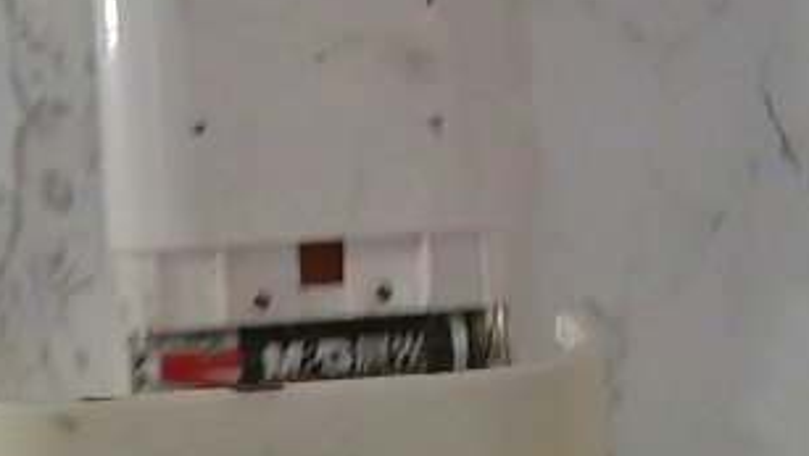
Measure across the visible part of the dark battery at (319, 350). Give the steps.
Real size ≈ 4.7 cm
Endpoints: (136, 364), (504, 337)
Size in pixels = √((504 - 136)² + (364 - 337)²) = 369 px
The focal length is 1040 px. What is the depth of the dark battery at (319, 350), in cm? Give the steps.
Depth = focal length · real size / size in pixels = 1040 · 4.7 / 369 = 13.2 cm
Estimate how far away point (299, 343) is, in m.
0.130
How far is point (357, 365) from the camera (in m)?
0.131
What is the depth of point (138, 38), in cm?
12.8
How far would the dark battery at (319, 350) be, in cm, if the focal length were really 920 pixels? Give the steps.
Depth = focal length · real size / size in pixels = 920 · 4.7 / 369 = 11.7 cm
